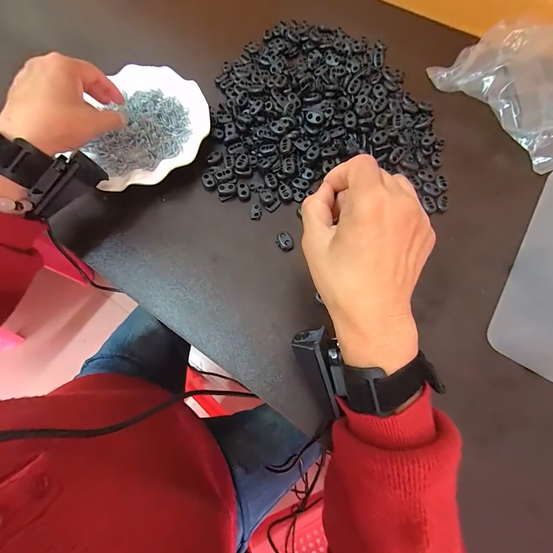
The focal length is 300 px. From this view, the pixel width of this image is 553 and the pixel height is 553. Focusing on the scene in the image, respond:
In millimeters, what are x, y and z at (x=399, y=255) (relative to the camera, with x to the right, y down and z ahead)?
(73, -13, 177)

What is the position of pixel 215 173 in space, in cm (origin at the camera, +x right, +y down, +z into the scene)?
(-7.1, -12.1, 34.8)

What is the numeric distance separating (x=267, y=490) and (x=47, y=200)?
44.4 centimetres

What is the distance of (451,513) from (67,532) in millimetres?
237

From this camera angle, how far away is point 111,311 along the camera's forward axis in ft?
3.58

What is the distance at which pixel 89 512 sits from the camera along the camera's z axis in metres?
0.19

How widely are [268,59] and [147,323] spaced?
0.47m

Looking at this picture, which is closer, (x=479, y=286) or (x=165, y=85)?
(x=479, y=286)

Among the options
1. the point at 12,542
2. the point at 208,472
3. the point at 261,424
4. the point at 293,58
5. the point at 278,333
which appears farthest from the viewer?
the point at 261,424

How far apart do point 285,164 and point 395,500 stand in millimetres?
318

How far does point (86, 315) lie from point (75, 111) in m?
0.98

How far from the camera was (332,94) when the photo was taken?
37.1 centimetres

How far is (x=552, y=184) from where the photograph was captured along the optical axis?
0.33 metres

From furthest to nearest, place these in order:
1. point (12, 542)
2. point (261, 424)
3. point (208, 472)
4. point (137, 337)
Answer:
point (137, 337)
point (261, 424)
point (208, 472)
point (12, 542)

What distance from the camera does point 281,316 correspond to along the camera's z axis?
30.0 cm

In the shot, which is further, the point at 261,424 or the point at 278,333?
the point at 261,424

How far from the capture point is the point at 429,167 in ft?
1.15

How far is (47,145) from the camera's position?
0.852 feet

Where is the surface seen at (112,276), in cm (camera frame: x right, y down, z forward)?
(-17.0, 0.0, 30.6)

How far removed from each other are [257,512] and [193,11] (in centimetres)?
92.4

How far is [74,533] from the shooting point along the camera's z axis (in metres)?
0.18

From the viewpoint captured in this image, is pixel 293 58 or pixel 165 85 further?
pixel 293 58

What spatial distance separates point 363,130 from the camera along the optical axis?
0.35 metres
